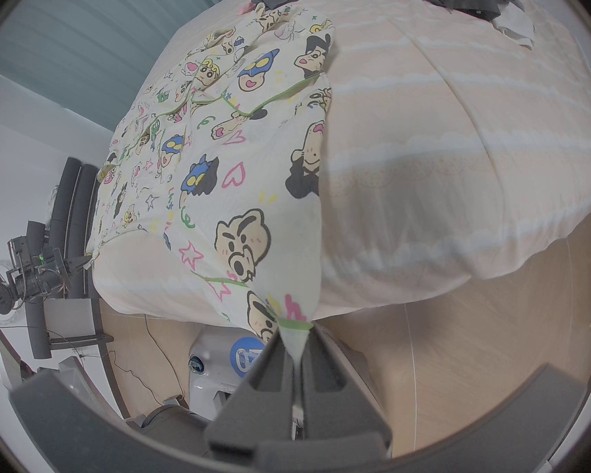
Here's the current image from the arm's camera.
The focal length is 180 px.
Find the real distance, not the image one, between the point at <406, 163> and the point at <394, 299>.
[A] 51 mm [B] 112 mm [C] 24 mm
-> [B]
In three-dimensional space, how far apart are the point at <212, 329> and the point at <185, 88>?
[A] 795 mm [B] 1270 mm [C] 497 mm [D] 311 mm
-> [C]
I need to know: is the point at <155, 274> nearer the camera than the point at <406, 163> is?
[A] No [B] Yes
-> [A]
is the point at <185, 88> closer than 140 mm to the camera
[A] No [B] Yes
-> [A]
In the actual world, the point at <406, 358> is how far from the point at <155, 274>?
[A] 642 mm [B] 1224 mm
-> [A]
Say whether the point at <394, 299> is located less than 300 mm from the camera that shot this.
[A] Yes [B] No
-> [A]
